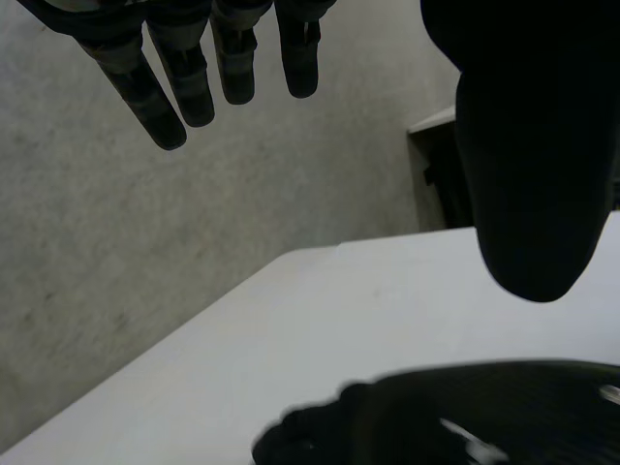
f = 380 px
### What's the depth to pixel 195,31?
0.152 m

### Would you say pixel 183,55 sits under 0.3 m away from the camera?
yep

